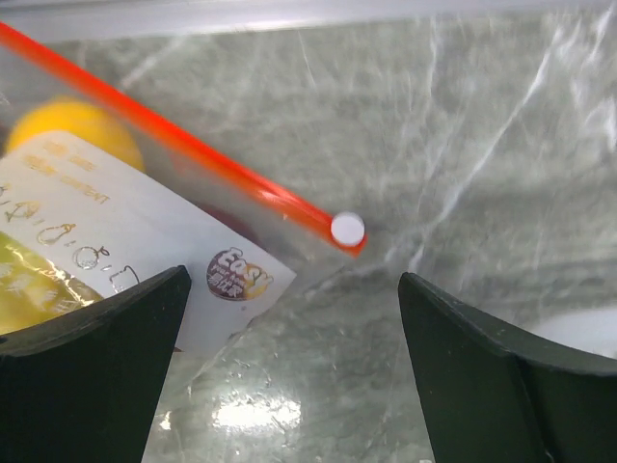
How far in front of the tool tip does the orange-red zipper strip sit along the gripper's pointing direction, ignoring sideways offset (cm)? Answer in a sentence. The approach depth from the fingertips to the orange-red zipper strip is about 4.6 centimeters.
is it lined up with the orange-red zipper strip within 3 centimeters or not
Yes or no? yes
